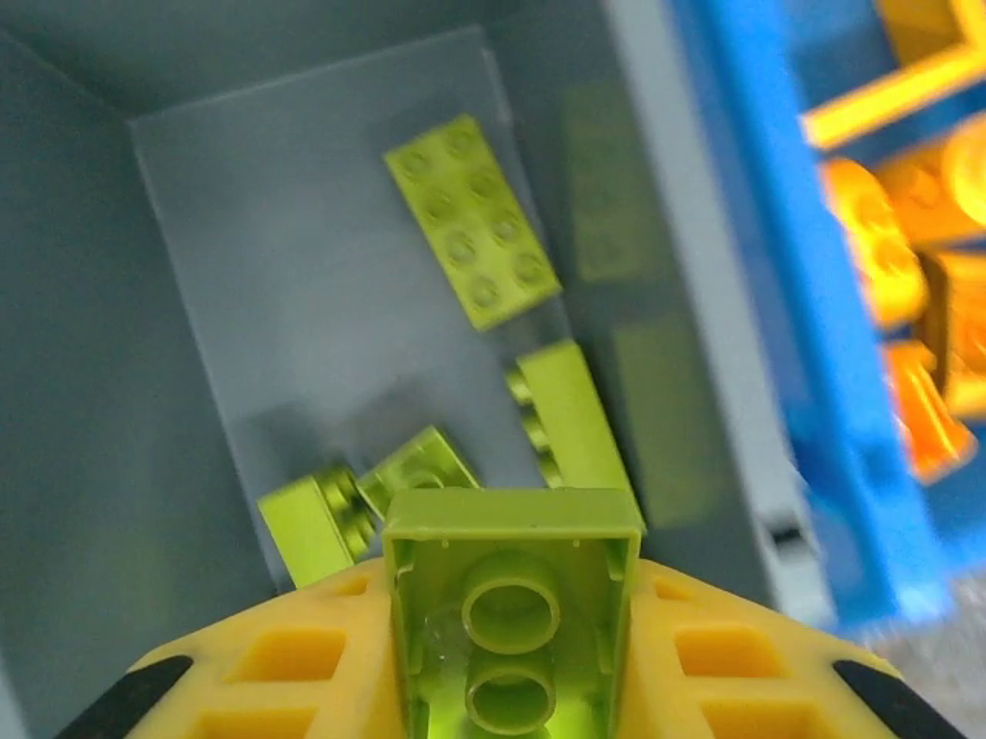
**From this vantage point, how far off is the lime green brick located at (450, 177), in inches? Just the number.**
7.7

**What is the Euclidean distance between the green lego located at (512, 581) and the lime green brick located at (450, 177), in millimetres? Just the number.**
150

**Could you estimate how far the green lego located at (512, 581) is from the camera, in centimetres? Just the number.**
7.6

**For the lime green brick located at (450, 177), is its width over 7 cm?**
No.

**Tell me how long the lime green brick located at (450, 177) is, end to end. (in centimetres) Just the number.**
6.5

